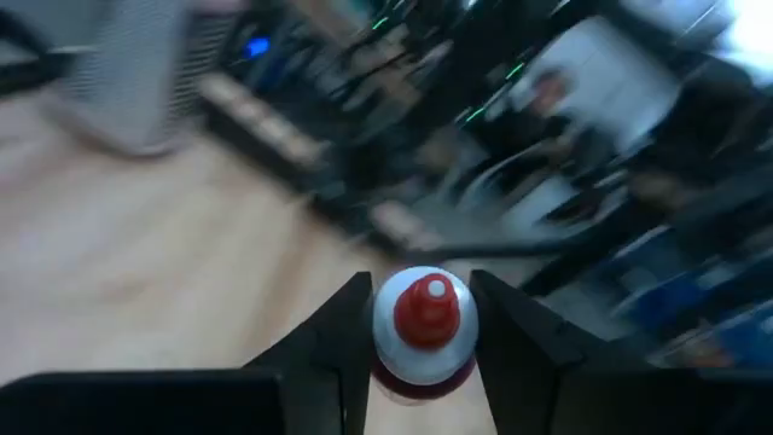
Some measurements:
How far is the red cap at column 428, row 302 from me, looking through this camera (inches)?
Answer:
Approximately 3.5 inches.
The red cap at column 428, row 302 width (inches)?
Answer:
Somewhere near 0.6 inches.
